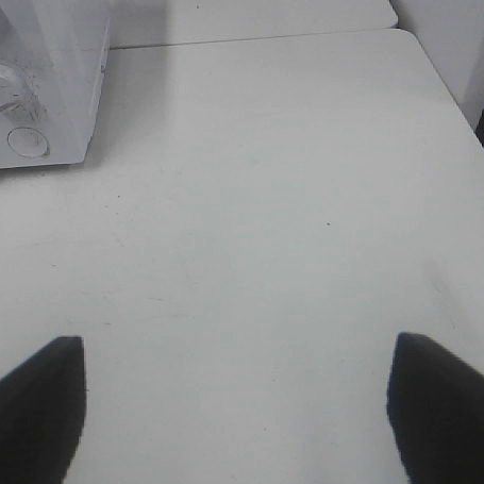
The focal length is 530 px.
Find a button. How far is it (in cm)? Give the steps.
Location: (28, 143)
Edges: (9, 142), (47, 142)
Span in pixels = 47 - 9 = 38 px
Real span ≈ 3.5 cm
Depth = focal length · real span / span in pixels = 530 · 3.5 / 38 = 48.8 cm
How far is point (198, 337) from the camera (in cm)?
40.9
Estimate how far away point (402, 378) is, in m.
0.113
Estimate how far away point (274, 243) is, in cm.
47.0
